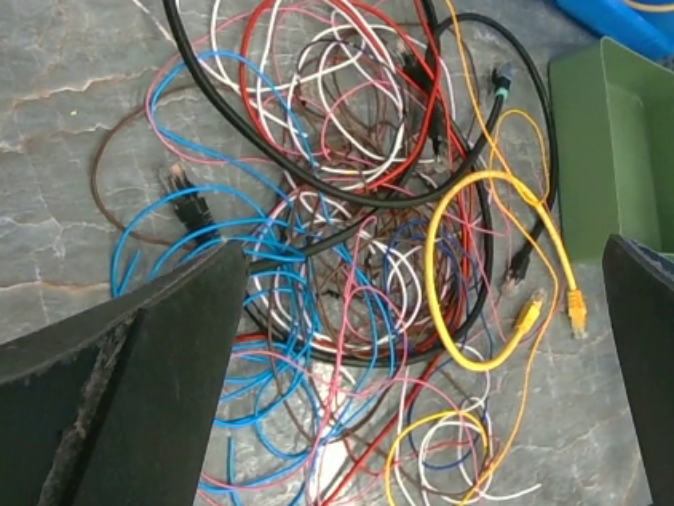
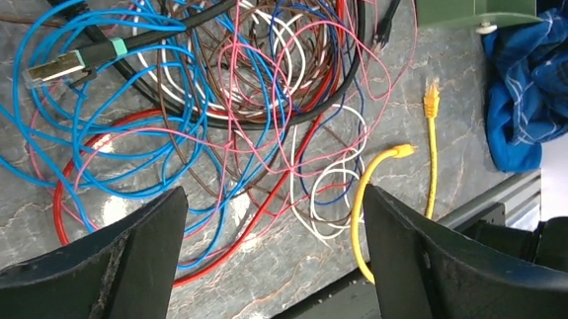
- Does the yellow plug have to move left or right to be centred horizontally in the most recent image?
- Left.
